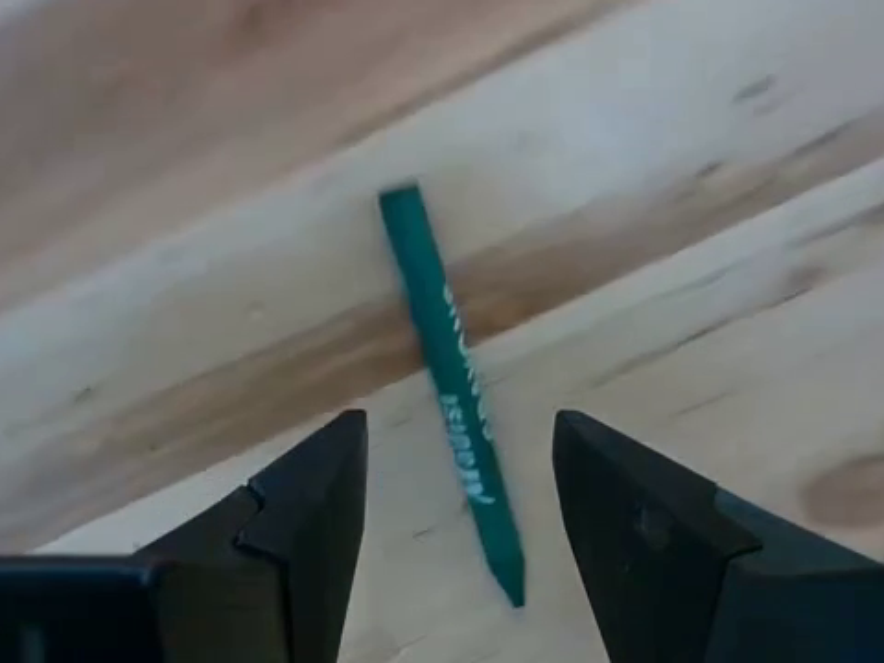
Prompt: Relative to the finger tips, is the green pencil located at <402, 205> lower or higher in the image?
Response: higher

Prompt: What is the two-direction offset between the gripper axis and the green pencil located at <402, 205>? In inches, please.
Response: 0.5 left, 1.6 up

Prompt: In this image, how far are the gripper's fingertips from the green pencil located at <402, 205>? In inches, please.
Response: 1.8

